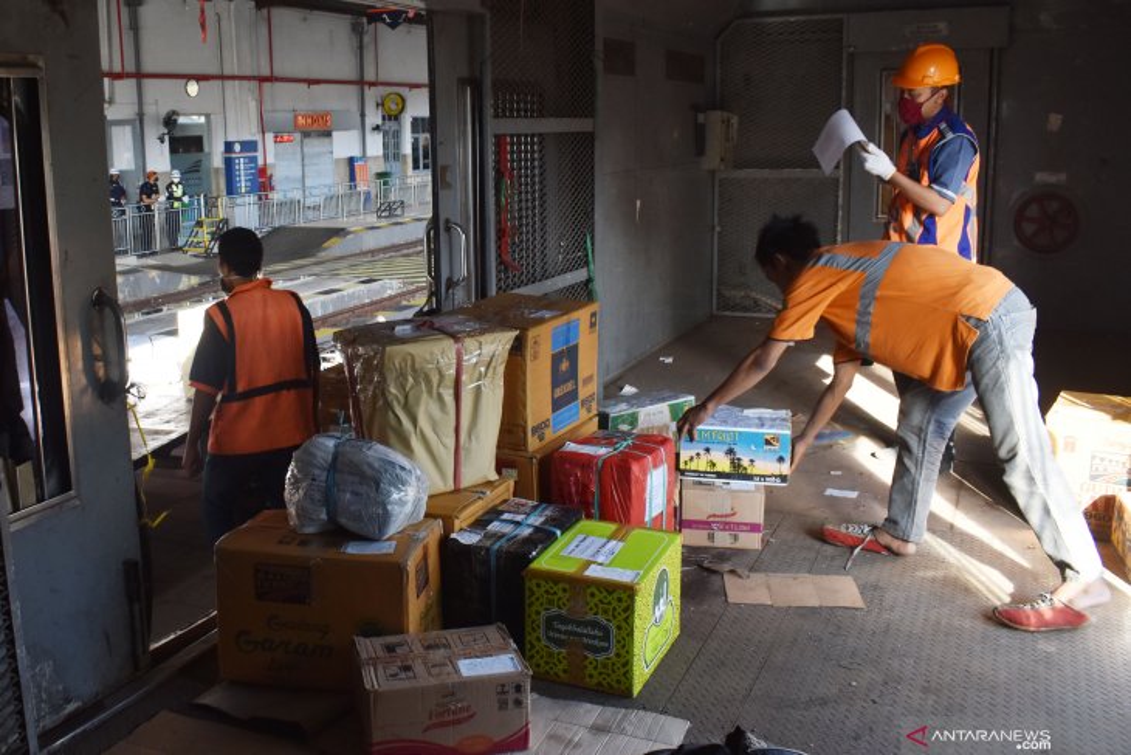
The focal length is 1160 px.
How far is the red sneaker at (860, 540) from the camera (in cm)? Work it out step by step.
Edges: (819, 531), (893, 552)
Physical span across the view ~ 33.7 cm
Apparent span = sqrt((893 - 819)**2 + (552 - 531)**2) = 77 px
Distance = focal length * physical span / apparent span = 1160 * 33.7 / 77 = 507.7 cm
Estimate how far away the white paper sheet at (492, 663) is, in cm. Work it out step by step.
Edges: (457, 669), (519, 661)
Physical span across the view ~ 17.8 cm
Apparent span = sqrt((519 - 457)**2 + (669 - 661)**2) = 63 px
Distance = focal length * physical span / apparent span = 1160 * 17.8 / 63 = 327.7 cm
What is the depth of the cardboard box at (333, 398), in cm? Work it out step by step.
Edges: (331, 366), (336, 432)
Physical span across the view ~ 24.9 cm
Apparent span = sqrt((336 - 331)**2 + (432 - 366)**2) = 66 px
Distance = focal length * physical span / apparent span = 1160 * 24.9 / 66 = 437.6 cm
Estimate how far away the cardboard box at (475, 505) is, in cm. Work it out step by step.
Edges: (425, 517), (514, 493)
Physical span across the view ~ 32.2 cm
Apparent span = sqrt((514 - 425)**2 + (517 - 493)**2) = 92 px
Distance = focal length * physical span / apparent span = 1160 * 32.2 / 92 = 406.0 cm
